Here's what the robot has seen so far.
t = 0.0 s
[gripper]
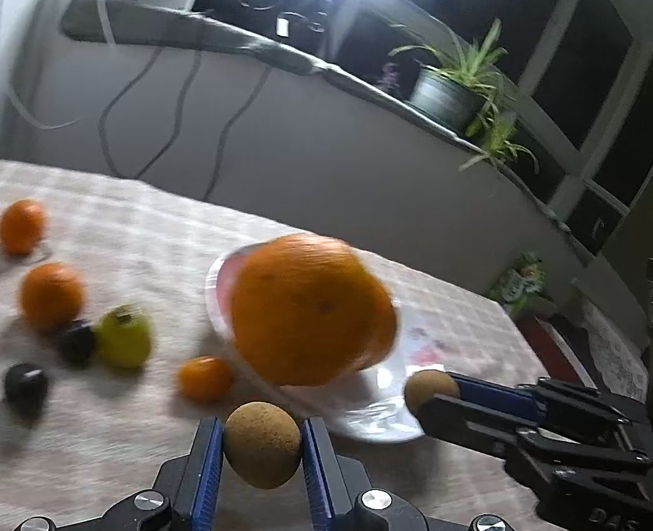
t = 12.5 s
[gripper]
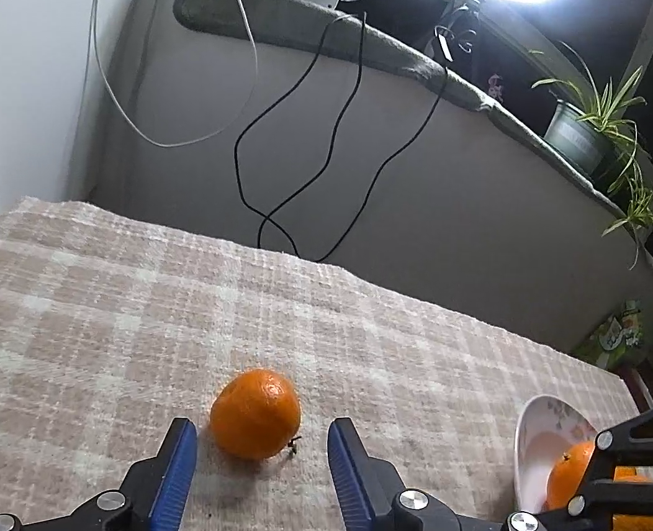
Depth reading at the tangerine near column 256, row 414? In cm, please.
Approximately 13.2cm

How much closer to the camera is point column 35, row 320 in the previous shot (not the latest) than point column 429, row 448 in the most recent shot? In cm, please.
4.2cm

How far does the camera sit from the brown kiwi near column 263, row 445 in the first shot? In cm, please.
Approximately 10.2cm

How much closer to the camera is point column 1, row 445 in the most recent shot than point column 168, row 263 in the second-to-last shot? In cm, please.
17.6cm

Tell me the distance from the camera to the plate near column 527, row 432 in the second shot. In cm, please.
Approximately 21.0cm

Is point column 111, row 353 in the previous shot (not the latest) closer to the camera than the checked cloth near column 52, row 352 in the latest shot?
No

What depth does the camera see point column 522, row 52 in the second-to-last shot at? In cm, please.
Approximately 144.6cm

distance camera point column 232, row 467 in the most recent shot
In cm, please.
Approximately 13.8cm

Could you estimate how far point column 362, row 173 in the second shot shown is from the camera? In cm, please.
Approximately 52.4cm

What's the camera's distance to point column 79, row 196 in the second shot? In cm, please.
Approximately 40.5cm

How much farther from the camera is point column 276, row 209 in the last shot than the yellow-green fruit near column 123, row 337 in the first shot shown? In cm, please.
35.6cm

